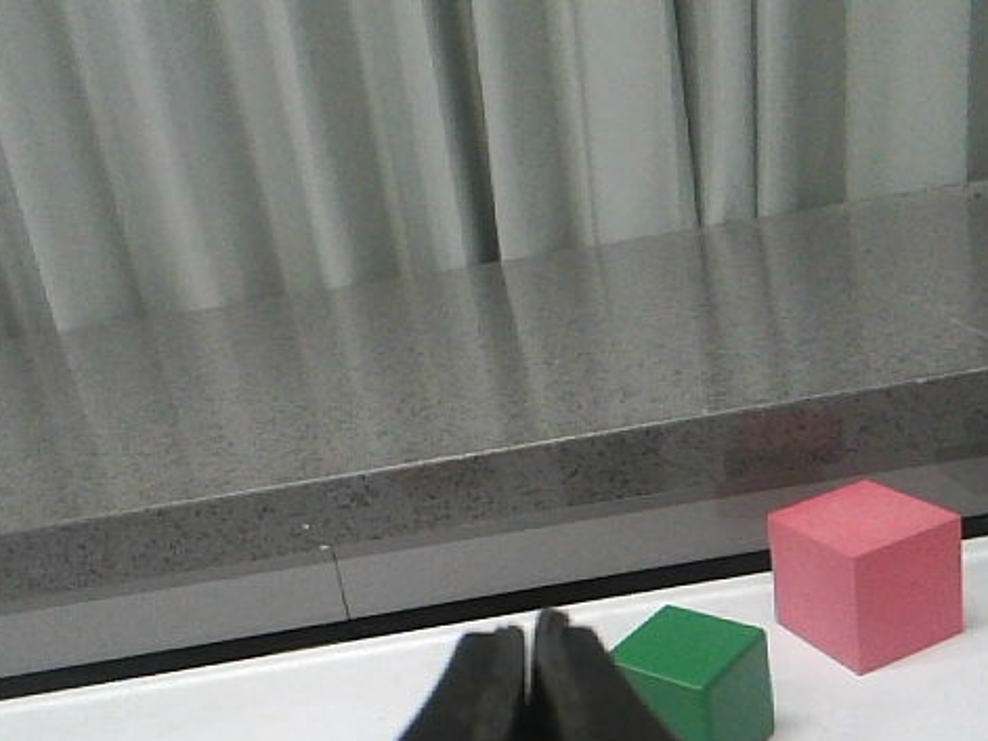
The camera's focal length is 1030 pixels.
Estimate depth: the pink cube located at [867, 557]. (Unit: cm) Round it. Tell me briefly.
The estimated depth of the pink cube located at [867, 557] from the camera is 45 cm.
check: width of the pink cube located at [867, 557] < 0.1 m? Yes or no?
yes
